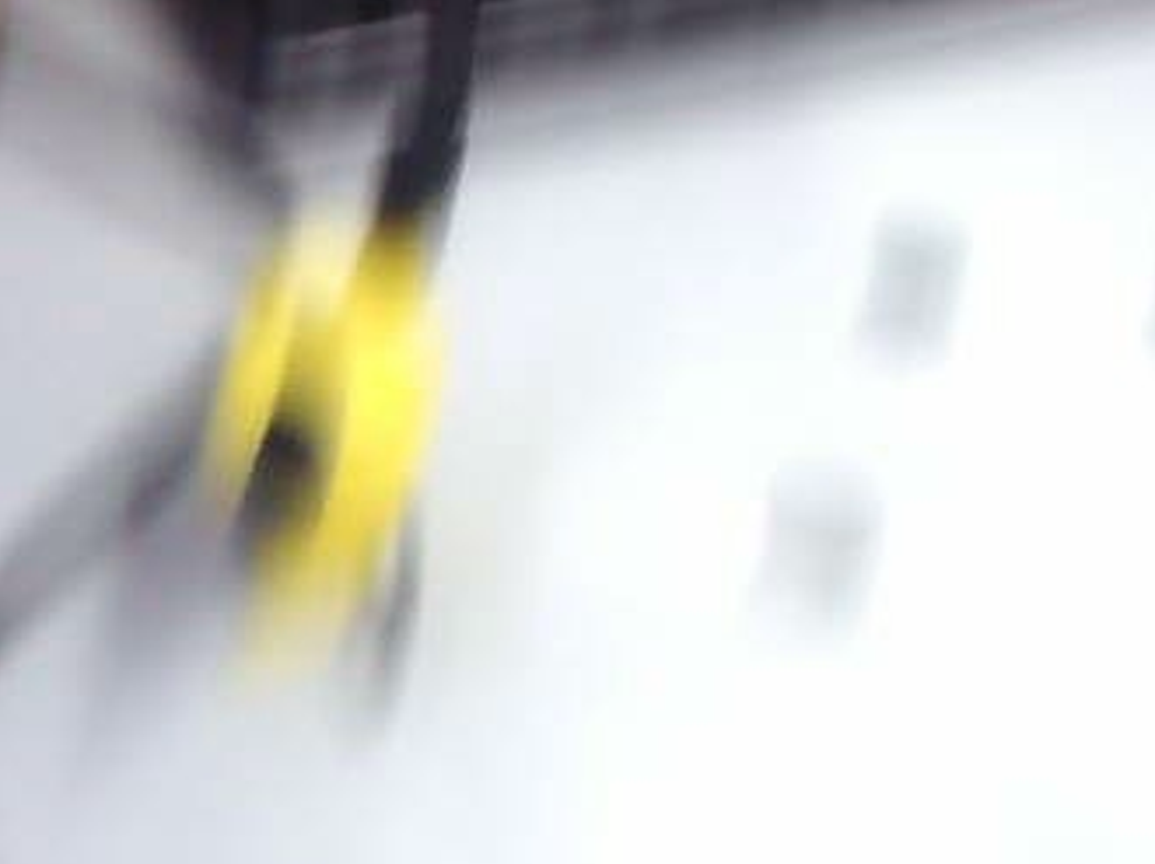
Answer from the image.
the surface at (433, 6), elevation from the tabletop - 2.5 centimeters
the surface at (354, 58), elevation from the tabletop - 1.9 centimeters
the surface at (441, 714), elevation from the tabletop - 0.0 centimeters
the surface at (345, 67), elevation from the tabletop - 1.8 centimeters
